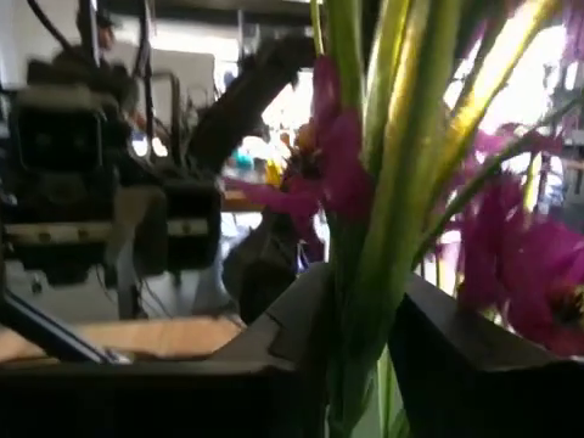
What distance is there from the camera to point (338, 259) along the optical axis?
0.286 feet

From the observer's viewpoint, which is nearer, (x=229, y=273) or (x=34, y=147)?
(x=34, y=147)

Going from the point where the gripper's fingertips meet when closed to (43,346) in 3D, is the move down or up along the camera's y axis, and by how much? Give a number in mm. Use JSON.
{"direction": "down", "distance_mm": 102}

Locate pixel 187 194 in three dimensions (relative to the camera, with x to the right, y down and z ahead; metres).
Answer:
(-0.065, -0.016, 0.258)

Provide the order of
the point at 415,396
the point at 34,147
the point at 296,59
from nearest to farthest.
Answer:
the point at 415,396
the point at 34,147
the point at 296,59

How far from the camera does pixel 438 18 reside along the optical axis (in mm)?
65

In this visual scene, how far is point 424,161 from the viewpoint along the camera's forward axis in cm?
7.2

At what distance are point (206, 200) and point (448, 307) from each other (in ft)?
0.683

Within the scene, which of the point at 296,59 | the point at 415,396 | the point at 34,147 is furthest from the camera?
the point at 296,59

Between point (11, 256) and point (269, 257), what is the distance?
0.655 ft

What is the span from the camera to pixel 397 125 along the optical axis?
0.072 m

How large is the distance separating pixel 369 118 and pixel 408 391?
58 mm

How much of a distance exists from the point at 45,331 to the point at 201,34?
415.7 centimetres

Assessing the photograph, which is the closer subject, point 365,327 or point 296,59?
point 365,327

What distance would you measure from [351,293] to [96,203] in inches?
8.32

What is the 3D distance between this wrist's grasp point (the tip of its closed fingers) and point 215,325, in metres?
0.495

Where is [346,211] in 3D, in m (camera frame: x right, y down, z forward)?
(0.012, -0.002, 0.083)

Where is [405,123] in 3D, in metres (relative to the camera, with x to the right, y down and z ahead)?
(0.021, -0.018, 0.071)

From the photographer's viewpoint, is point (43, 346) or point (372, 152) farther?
point (43, 346)

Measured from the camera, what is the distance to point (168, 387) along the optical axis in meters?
0.035

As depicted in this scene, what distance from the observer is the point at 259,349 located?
61mm

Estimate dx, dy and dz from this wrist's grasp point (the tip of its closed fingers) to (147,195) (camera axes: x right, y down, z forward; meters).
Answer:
(-0.105, -0.032, 0.133)

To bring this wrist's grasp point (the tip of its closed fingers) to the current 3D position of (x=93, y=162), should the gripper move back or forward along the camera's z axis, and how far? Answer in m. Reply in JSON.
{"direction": "forward", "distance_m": 0.139}

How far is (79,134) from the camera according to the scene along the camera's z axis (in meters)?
0.241

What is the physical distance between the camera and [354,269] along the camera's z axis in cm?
8.7

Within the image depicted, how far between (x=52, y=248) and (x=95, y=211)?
0.032 meters

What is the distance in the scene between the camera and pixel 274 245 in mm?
388
